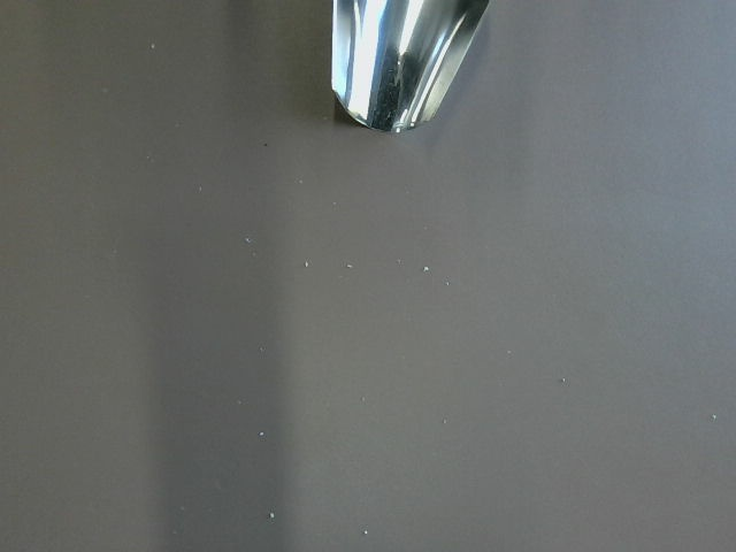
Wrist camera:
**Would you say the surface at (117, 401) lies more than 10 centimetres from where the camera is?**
yes

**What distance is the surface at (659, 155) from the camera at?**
35.6 centimetres

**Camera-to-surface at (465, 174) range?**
35.6 centimetres

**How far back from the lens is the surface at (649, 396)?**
36.7 centimetres

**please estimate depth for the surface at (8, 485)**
36.5 centimetres

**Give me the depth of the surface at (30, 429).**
36.3 centimetres

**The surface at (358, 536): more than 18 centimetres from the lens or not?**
yes

